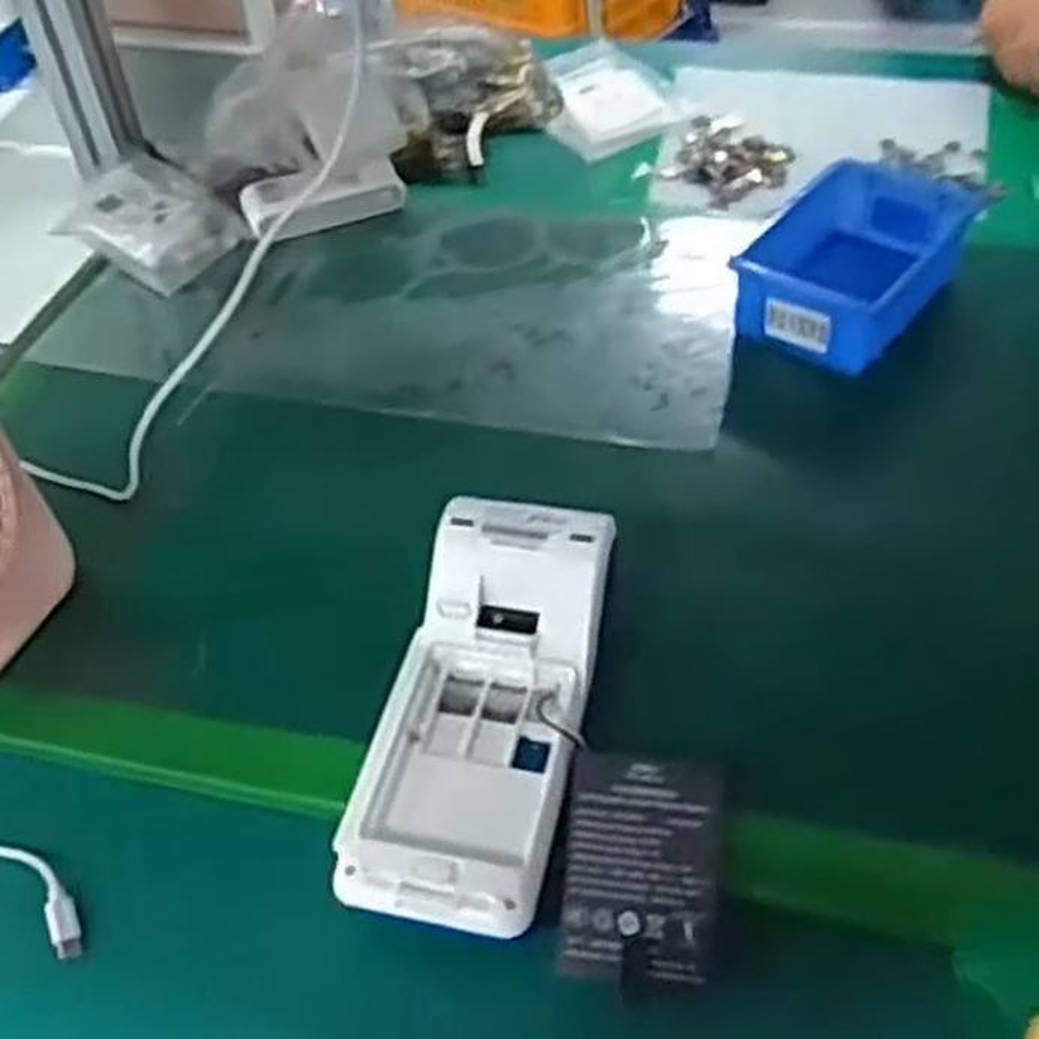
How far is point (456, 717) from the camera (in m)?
0.437
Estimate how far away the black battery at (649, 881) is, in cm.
42.7
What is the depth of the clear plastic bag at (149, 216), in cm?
78.2
